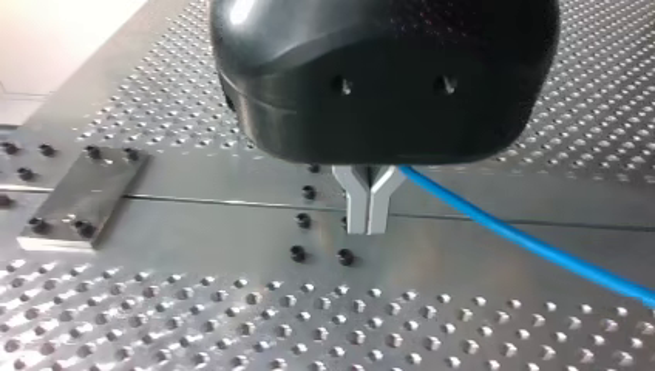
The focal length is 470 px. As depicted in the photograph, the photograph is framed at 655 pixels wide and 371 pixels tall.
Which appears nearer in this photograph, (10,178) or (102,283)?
(102,283)

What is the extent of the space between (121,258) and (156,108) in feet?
0.58

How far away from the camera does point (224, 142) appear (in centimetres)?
38.7

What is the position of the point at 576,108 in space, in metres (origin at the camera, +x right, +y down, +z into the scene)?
(0.224, -0.084, 0.433)

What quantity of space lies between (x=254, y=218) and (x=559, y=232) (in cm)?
20.6

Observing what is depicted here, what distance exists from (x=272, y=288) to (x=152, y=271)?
2.97 inches

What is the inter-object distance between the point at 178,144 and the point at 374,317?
0.726ft

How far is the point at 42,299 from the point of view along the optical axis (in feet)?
0.89

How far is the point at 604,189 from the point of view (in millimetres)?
350

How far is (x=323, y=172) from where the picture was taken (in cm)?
36.0

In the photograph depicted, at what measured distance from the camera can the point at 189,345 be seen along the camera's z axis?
0.25 metres

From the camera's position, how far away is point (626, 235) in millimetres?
314

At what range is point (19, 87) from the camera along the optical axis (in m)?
1.68

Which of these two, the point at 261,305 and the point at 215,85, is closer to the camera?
the point at 261,305

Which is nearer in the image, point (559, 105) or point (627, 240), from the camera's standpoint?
point (627, 240)

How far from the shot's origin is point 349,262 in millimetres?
292

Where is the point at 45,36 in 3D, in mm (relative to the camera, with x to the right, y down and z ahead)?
(-939, -535, 1535)

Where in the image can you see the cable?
[527, 241]
